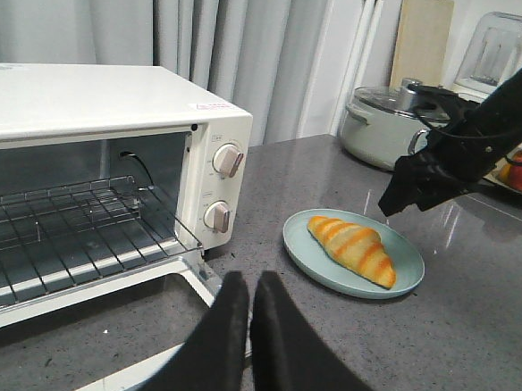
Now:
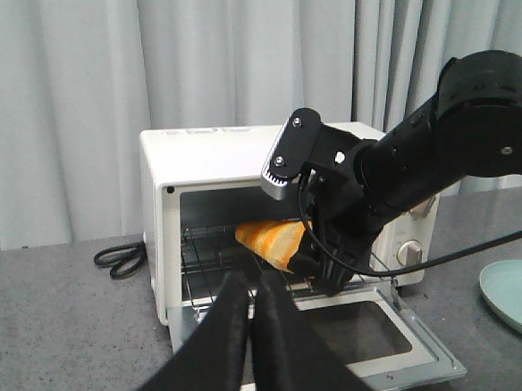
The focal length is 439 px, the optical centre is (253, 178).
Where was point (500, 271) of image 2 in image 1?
[300, 222]
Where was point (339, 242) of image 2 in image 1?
moved
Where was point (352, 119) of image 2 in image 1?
[155, 61]
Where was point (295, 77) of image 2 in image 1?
[79, 1]
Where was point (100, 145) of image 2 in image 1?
out of view
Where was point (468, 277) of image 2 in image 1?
[273, 229]
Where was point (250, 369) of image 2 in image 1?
on the gripper
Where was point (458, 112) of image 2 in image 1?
moved
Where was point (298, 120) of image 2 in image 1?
moved
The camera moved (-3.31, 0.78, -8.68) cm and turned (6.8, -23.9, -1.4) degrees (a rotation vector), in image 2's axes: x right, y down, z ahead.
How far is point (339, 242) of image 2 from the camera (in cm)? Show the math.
Same point in image 1: it moved, so can't triangulate
Depth by eye ≈ 35.6 cm
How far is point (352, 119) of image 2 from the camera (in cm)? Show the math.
Same point in image 1: (155, 61)
Lens distortion: small
Without the rotation = (155, 61) rotated by (-6.8, 23.9, 1.4) degrees = (343, 116)
Shift in x = 343 - 352 = -9 px, too small to triangulate
Depth by eye ≈ 86.7 cm
